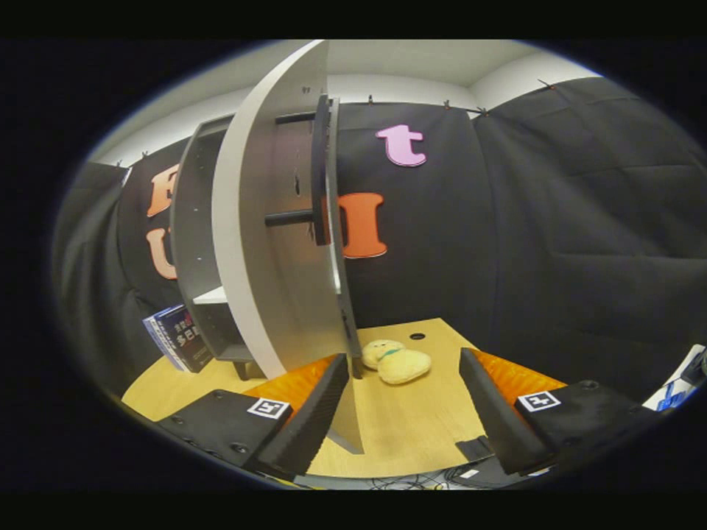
Camera-to-grey cabinet at 199,243 range in centimeters? -> ~57.1 cm.
Is the distance from the camera to the spot at 460,446 smaller than the distance from the camera to the spot at 358,367? Answer yes or no. -> Yes.
Quick sanity check: the yellow plush toy at 398,363 more than 90 cm out from the camera? Answer yes or no. -> No.
Not the pixel distance, the real one: how far is the spot at 460,446 from the yellow plush toy at 398,363 in centimeters? -> ~30.9 cm.
Farther one, the spot at 468,423 or the spot at 425,411? -> The spot at 425,411.
